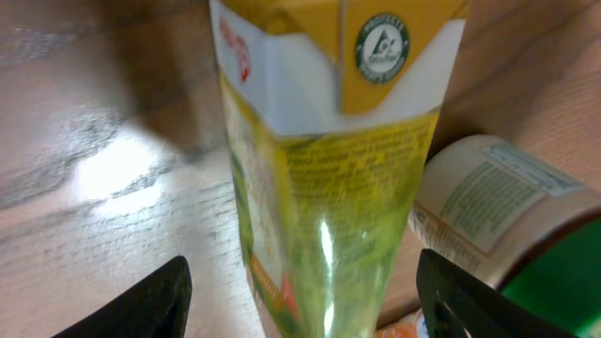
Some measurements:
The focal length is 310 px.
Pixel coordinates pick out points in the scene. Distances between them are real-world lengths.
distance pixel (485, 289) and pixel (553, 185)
78 mm

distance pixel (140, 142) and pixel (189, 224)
42 mm

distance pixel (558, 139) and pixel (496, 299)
171 mm

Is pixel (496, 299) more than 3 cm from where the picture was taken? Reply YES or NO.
YES

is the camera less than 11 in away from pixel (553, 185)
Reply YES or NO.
YES

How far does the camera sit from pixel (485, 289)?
66 mm

